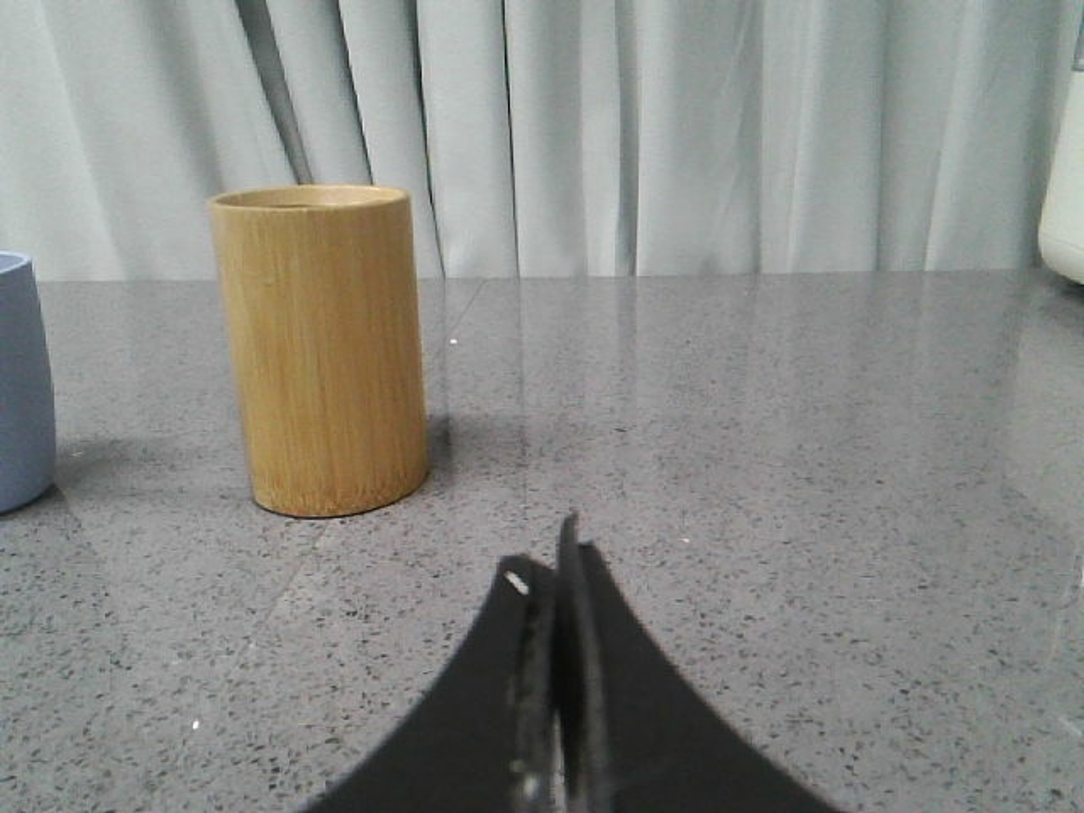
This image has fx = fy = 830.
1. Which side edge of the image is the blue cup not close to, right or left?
Right.
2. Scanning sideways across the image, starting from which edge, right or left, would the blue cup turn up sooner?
Left.
